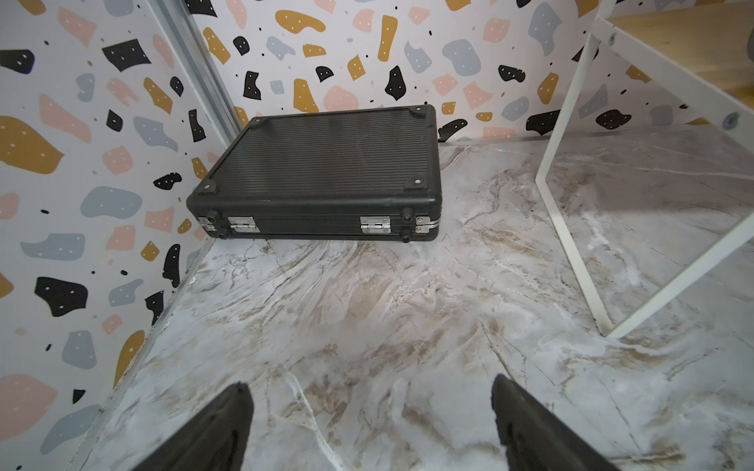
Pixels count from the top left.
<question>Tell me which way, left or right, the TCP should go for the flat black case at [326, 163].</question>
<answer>left</answer>
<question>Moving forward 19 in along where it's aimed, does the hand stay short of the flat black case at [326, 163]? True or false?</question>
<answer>false</answer>
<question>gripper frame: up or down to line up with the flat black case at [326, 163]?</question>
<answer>up</answer>
